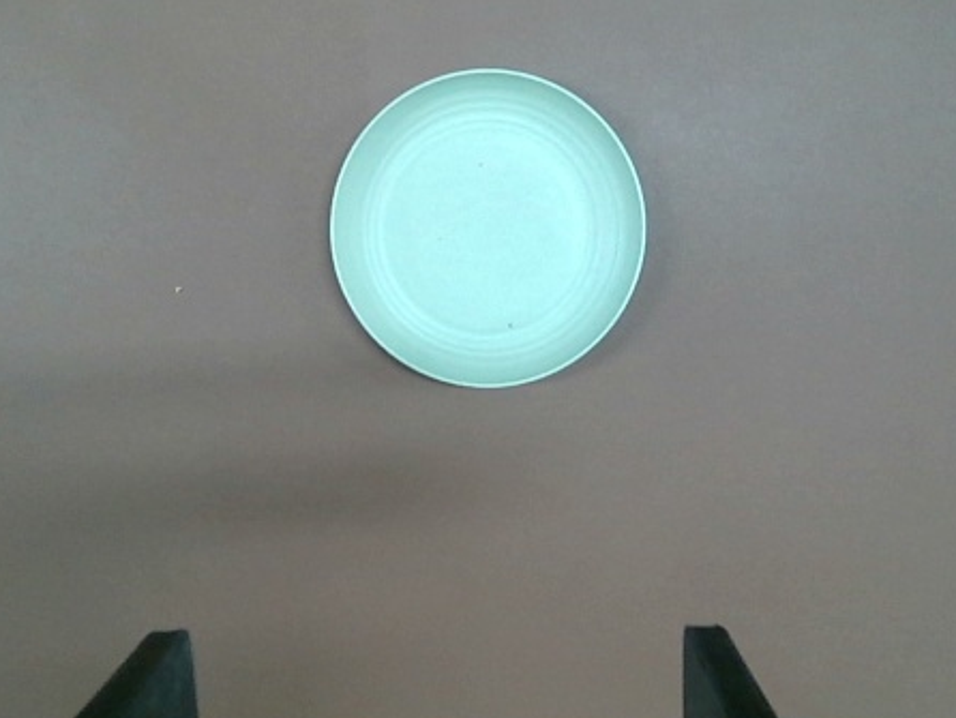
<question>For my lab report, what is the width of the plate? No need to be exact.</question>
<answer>Around 225 mm.</answer>
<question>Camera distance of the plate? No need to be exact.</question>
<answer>Around 606 mm.</answer>
